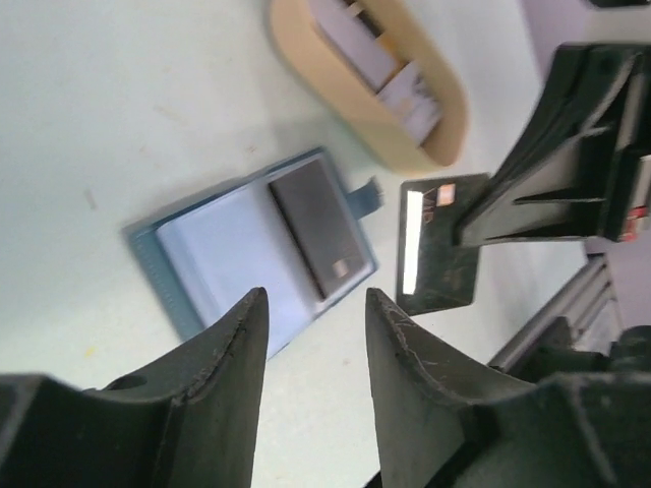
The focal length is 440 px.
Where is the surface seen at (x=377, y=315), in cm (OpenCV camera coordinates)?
(1.4, 1.9, 11.6)

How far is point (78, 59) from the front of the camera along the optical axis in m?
0.220

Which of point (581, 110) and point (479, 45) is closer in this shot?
point (581, 110)

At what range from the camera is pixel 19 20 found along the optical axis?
20.5 cm

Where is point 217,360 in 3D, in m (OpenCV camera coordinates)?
(-0.021, 0.023, 0.085)

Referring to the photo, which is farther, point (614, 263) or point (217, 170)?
point (614, 263)

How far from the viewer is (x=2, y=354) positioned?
0.604ft

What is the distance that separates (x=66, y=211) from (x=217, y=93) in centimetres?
11.6

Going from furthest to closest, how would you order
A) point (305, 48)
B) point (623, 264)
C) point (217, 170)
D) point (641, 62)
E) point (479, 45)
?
point (623, 264) → point (479, 45) → point (305, 48) → point (217, 170) → point (641, 62)

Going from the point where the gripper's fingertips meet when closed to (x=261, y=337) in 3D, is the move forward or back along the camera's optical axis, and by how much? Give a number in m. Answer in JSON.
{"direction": "back", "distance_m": 0.024}

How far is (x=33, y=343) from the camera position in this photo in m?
0.192

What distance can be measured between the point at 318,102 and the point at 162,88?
12.0 cm

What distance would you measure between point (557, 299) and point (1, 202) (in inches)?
23.14

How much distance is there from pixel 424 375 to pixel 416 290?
0.183 meters

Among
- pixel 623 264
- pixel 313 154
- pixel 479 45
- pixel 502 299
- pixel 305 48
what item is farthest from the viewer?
pixel 623 264

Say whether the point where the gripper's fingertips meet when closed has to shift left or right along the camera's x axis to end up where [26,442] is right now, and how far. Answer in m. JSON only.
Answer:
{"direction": "left", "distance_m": 0.019}

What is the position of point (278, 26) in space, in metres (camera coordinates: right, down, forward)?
(-0.032, -0.144, 0.289)

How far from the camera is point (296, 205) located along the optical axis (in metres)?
0.289

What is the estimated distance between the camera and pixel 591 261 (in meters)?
0.673

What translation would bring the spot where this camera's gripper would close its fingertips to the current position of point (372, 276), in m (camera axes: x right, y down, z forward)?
(0.040, 0.007, 0.193)

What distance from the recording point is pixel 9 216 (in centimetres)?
19.2

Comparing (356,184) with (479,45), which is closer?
(356,184)

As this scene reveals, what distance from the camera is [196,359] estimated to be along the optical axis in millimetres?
85

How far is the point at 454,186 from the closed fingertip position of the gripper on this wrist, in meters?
0.125

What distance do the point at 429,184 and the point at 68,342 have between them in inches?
7.68

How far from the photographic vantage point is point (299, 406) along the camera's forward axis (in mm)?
282

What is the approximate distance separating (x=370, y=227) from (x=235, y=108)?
0.138 m
